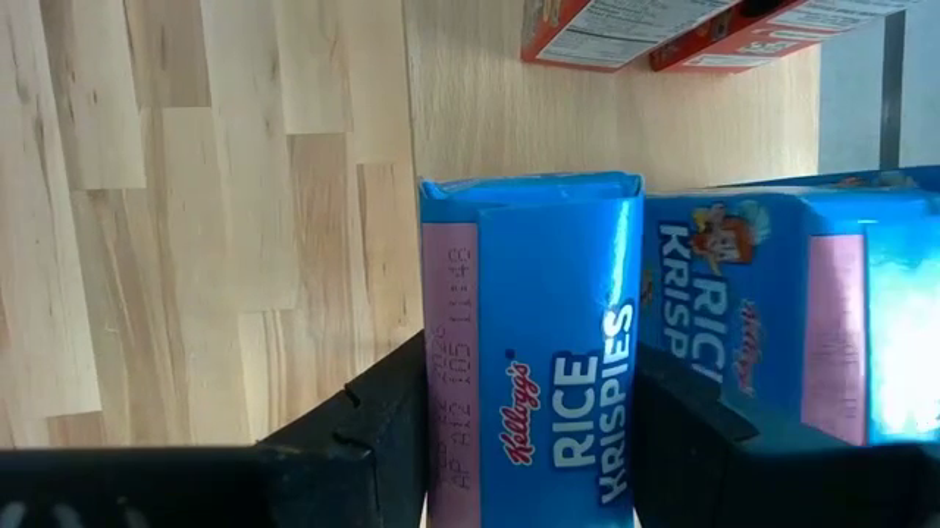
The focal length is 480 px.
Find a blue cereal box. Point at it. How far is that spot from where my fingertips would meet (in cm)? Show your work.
Where the fingertips would meet: pixel (525, 345), depth ≈ 10.9 cm
Blue cereal box: pixel (530, 239), depth ≈ 7.2 cm
Forward = object depth - fingertip depth = 7.2 - 10.9 = -3.7 cm
Right of the fingertips ≈ -0.3 cm
Down from the fingertips ≈ -2.2 cm
Total distance = sqrt(forward^2 + right^2 + down^2) = sqrt((-3.7)^2 + (-0.3)^2 + (-2.2)^2) = 4.3 cm
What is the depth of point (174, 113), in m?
0.303
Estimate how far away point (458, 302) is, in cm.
7.5
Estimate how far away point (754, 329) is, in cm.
9.8
